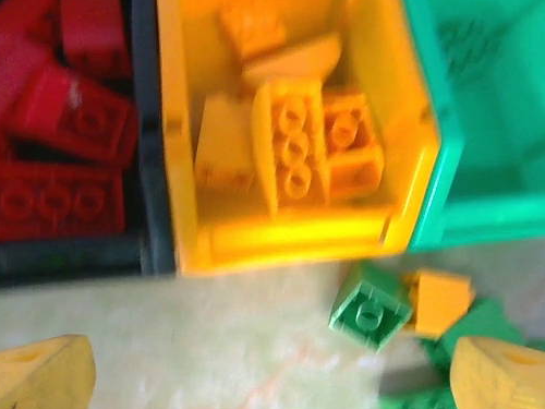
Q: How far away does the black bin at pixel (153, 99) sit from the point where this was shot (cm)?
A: 17.7
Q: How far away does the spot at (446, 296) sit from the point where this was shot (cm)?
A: 22.9
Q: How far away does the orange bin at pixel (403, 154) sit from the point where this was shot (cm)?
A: 21.0
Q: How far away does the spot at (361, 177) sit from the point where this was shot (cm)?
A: 23.5
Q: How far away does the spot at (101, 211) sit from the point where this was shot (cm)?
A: 21.6
